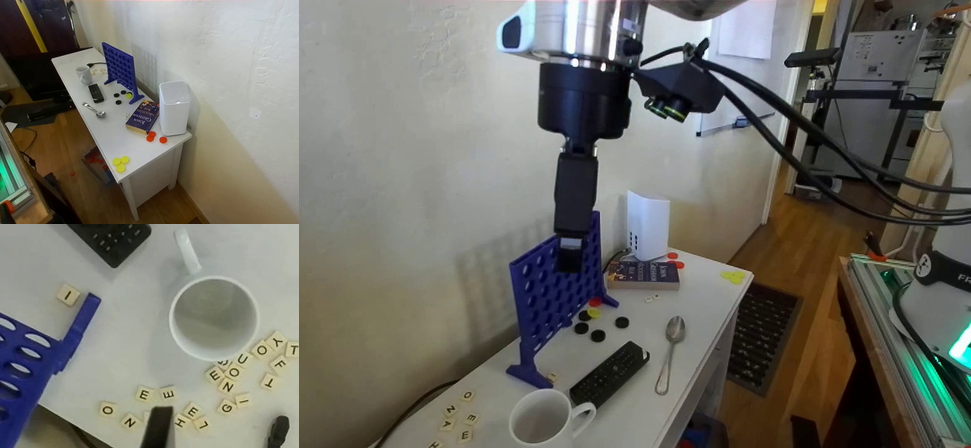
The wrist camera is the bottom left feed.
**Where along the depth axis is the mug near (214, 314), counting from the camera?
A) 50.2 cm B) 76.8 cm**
A)

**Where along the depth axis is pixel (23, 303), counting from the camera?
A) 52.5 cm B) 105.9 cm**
A)

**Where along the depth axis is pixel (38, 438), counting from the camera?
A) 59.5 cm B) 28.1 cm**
A)

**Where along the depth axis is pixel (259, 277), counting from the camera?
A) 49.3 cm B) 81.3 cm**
A)

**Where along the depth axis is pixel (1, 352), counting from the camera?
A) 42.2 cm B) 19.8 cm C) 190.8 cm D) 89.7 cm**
A)

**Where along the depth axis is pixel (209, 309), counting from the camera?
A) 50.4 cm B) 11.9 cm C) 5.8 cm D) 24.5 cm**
A)

